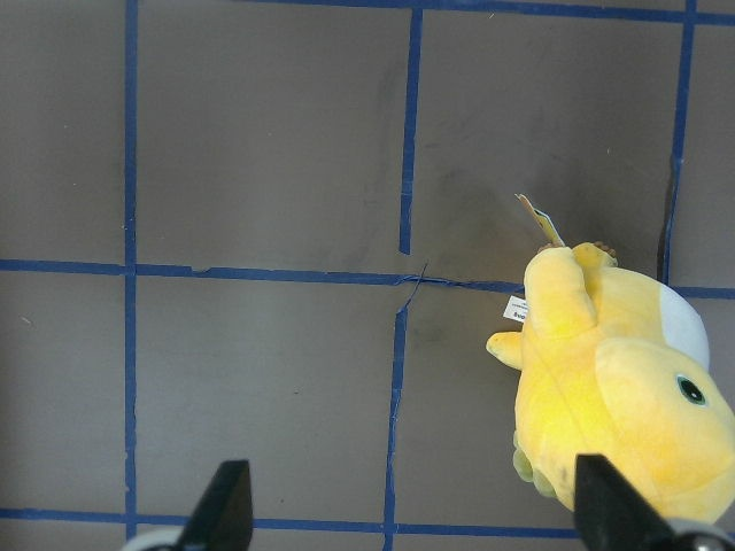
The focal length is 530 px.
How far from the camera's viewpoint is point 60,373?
0.480 meters

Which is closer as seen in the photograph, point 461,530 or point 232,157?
point 232,157

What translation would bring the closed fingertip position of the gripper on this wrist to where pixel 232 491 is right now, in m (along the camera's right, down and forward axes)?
(-0.045, -0.006, -0.033)

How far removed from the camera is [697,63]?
1.494 ft

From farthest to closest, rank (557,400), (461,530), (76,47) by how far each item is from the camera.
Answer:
(461,530)
(76,47)
(557,400)

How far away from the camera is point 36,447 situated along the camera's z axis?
0.487 metres

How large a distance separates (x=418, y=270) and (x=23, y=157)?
14.07 inches

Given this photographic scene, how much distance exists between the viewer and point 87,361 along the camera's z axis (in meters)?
0.479

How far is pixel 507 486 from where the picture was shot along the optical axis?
0.493 metres

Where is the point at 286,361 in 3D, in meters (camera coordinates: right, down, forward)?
(-0.074, 0.075, 0.480)

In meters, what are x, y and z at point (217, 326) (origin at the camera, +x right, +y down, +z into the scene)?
(-0.135, 0.044, 0.477)

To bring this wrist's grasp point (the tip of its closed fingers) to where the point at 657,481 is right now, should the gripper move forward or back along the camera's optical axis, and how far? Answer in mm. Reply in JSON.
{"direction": "forward", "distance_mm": 113}

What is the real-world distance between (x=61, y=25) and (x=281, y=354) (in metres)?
0.337

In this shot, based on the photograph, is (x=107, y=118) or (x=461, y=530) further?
(x=461, y=530)

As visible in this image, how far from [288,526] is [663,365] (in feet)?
1.189

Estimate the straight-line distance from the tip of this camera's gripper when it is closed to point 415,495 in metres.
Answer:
0.364

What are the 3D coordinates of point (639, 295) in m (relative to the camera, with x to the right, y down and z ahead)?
(0.175, 0.012, 0.344)

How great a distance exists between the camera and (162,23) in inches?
17.67

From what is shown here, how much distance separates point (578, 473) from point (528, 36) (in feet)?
1.347

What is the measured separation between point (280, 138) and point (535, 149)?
221 mm

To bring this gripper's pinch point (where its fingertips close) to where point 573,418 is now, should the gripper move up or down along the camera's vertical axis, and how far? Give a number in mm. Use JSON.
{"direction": "down", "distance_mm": 22}

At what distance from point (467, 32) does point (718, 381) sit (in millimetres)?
383

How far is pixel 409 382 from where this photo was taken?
1.582ft

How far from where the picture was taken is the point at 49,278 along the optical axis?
47.1 centimetres

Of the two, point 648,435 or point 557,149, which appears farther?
point 557,149

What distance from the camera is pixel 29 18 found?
448 mm

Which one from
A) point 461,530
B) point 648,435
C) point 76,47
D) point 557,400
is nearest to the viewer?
point 648,435
